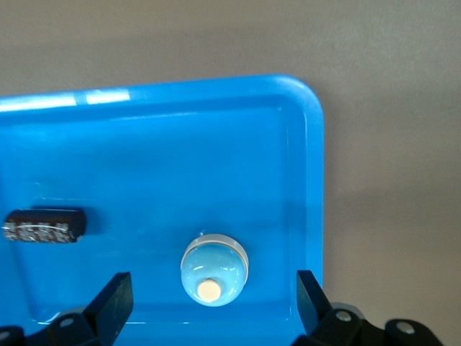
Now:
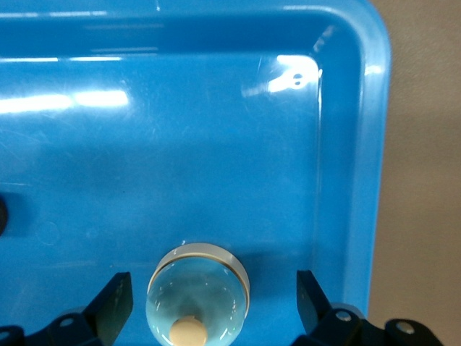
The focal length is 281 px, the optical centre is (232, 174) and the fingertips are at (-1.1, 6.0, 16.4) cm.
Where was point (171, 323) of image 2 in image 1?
[198, 285]
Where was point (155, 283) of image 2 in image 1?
[185, 261]
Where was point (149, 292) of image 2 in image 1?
[182, 267]
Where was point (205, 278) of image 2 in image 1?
[217, 257]
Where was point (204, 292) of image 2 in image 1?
[217, 265]
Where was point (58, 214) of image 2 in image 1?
[118, 219]
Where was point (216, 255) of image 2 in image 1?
[224, 241]
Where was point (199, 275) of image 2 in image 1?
[214, 255]
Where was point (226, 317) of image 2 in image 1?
[232, 280]
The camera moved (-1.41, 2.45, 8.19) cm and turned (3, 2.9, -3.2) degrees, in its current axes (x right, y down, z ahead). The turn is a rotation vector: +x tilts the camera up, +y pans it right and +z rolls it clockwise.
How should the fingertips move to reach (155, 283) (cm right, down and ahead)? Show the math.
Match in image 1: (185, 261)
Lens distortion: small
Without the rotation = (185, 261) rotated by (-3, -2.9, 3.2) degrees = (164, 275)
Disparity in x = 164 − 155 = 9 px, too small to triangulate
Estimated depth ≈ 16.1 cm
Right of the camera = (x − centre x) × depth ÷ focal length = (155 − 232) × 16.1 ÷ 281 = -4.4 cm
Down from the camera = (y − centre y) × depth ÷ focal length = (283 − 174) × 16.1 ÷ 281 = 6.2 cm
Offset = (right, down, depth) − fingertips = (-4.4, 6.2, 16.1) − (-1.1, 6.0, 16.4) = (-3.3, 0.2, -0.3) cm
Between the fingers? maybe
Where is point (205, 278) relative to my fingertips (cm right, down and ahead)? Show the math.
Match in image 1: (217, 257)
Lens distortion: small
Without the rotation = (217, 257) rotated by (-3, -2.9, 3.2) degrees = (197, 272)
Disparity in x = 197 − 205 = -8 px, too small to triangulate
Estimated depth ≈ 15.6 cm
Right of the camera = (x − centre x) × depth ÷ focal length = (205 − 232) × 15.6 ÷ 281 = -1.5 cm
Down from the camera = (y − centre y) × depth ÷ focal length = (278 − 174) × 15.6 ÷ 281 = 5.8 cm
Offset = (right, down, depth) − fingertips = (-1.5, 5.8, 15.6) − (-1.1, 6.0, 16.4) = (-0.4, -0.2, -0.8) cm
Between the fingers? yes
